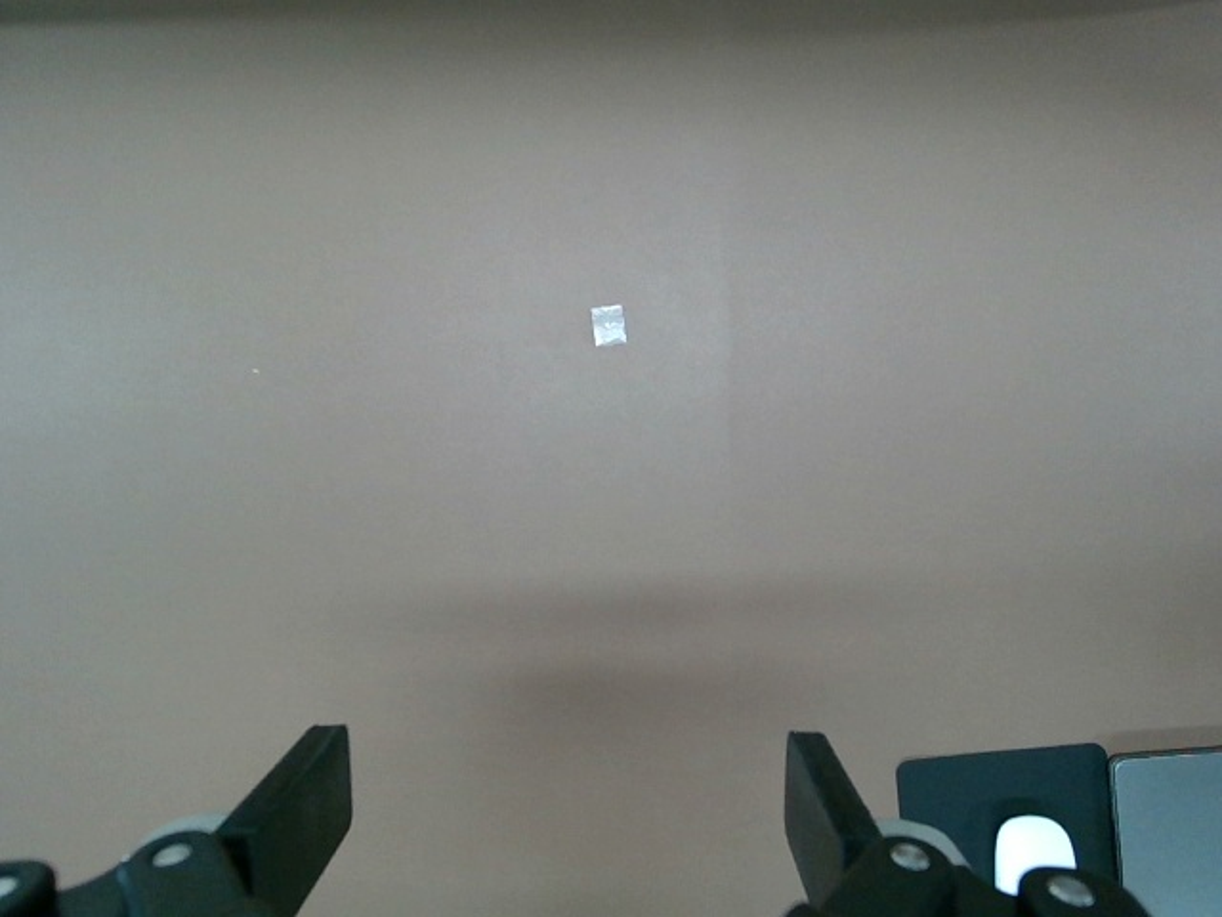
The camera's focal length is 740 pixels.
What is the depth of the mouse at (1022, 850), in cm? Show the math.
Actual size: about 5.8 cm
Edges: (996, 863), (1065, 831)
Size in the image = sqrt((1065 - 996)^2 + (863 - 831)^2) = 76 px
Distance from the camera = focal length * actual size / size in the image = 740 * 5.8 / 76 = 56.5 cm
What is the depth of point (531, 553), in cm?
58.1
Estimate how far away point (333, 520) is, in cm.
58.5
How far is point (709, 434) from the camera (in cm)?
57.2
